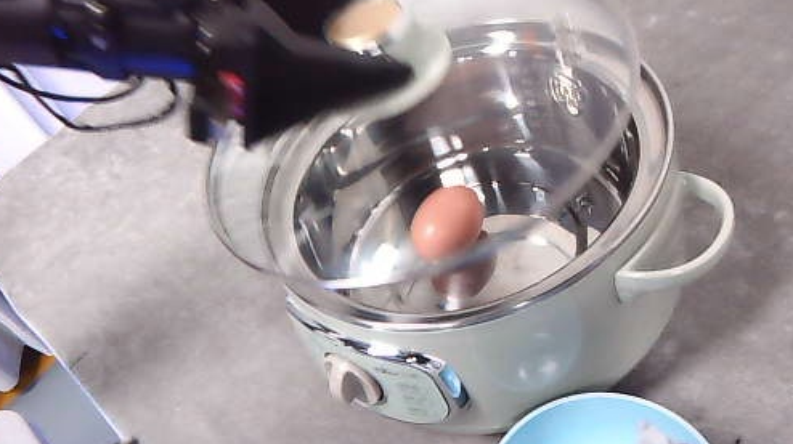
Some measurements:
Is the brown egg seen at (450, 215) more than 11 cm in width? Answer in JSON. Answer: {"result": false}
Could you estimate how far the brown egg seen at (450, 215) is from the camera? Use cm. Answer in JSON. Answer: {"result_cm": 43.5}
